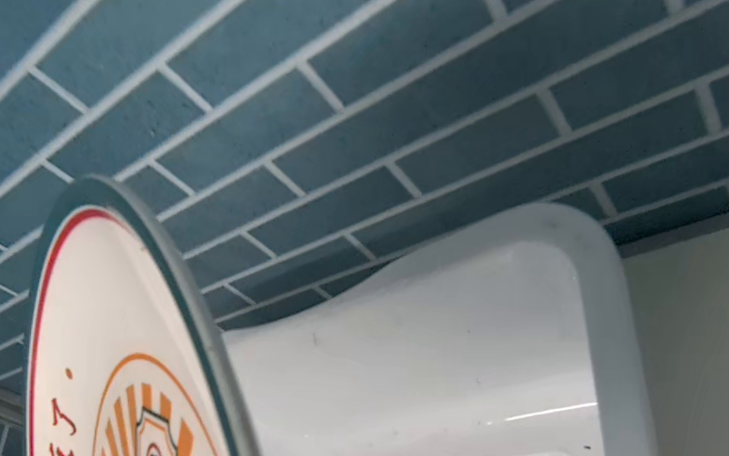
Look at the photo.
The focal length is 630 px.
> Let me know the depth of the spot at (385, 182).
Roughly 42.0 cm from the viewpoint.
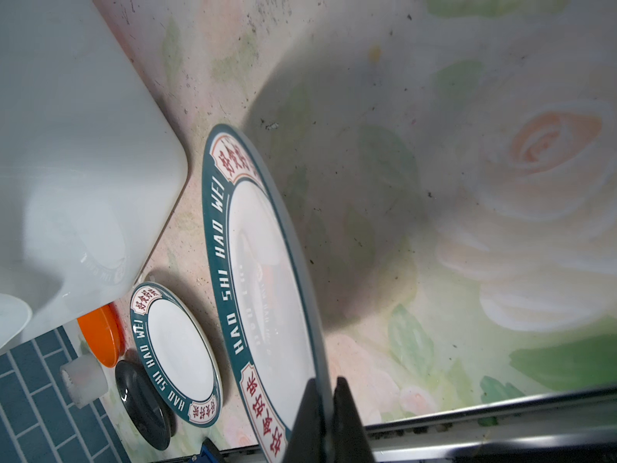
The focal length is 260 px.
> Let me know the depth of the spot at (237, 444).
Roughly 32.5 cm from the viewpoint.
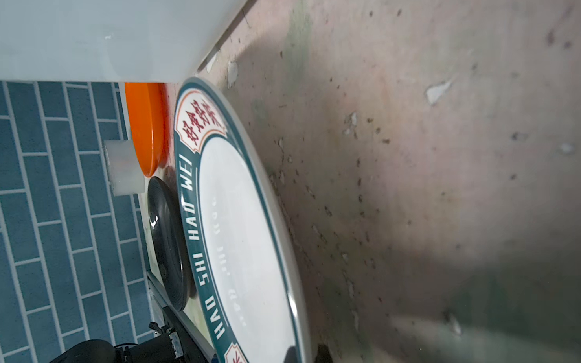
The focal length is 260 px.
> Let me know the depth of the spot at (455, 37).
Roughly 6.9 cm from the viewpoint.
